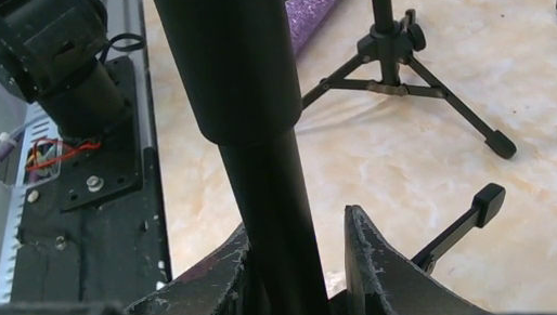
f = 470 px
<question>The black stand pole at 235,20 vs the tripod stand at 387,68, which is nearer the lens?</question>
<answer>The black stand pole</answer>
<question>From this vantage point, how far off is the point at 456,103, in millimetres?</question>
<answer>334 millimetres</answer>
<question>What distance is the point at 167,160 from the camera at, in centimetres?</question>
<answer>42.1 centimetres</answer>
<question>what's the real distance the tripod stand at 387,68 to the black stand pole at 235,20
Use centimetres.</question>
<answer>31.2 centimetres</answer>
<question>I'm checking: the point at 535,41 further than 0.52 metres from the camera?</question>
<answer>No</answer>
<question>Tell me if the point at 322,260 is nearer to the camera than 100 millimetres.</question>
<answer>No</answer>
